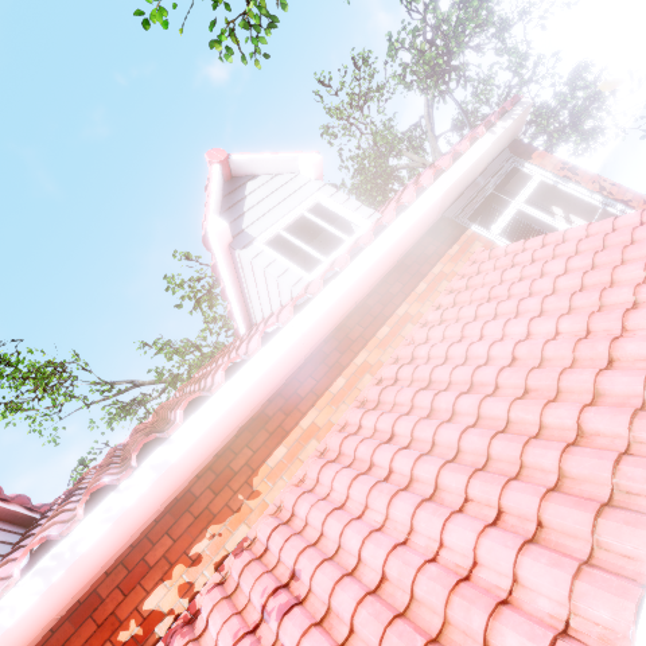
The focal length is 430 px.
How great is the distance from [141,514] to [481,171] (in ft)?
21.8

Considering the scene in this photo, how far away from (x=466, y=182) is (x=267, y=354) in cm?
434

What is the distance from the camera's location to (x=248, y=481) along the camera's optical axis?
15.0 ft

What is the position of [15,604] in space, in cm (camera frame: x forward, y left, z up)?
(359, 220, -202)

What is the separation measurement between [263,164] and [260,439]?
4.32 meters

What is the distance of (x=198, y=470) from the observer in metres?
4.60

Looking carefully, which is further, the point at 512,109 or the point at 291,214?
the point at 512,109

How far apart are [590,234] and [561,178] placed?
3156 millimetres

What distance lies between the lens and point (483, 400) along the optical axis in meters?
3.51

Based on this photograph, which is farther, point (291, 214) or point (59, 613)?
point (291, 214)

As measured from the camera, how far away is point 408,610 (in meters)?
2.67

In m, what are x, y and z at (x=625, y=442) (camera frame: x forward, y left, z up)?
(2.46, -1.79, -0.70)

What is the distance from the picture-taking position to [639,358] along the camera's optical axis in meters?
2.81

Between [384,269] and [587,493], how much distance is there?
149 inches

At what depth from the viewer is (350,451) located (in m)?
4.25

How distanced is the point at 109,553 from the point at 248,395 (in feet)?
5.56

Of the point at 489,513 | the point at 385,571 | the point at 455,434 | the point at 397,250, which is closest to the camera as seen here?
the point at 489,513

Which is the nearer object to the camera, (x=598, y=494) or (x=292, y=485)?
(x=598, y=494)

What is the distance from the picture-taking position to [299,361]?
16.8 ft

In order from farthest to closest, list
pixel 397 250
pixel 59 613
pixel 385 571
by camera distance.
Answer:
pixel 397 250 → pixel 59 613 → pixel 385 571

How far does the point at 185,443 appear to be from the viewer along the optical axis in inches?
164

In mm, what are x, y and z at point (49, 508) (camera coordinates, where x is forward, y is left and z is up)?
(7014, 3942, -2643)

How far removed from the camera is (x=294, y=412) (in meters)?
4.92
